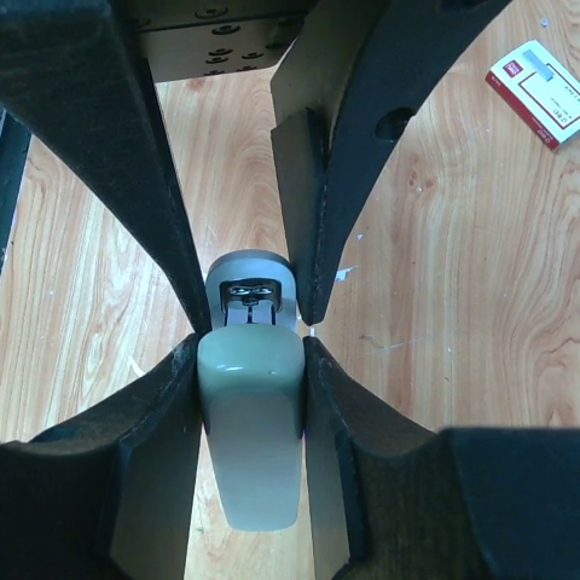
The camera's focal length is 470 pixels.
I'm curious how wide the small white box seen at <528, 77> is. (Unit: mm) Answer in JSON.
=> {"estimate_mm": 41}
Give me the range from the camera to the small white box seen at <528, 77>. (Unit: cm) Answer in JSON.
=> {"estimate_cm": 30.6}
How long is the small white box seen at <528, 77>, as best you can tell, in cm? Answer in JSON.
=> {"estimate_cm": 6.9}
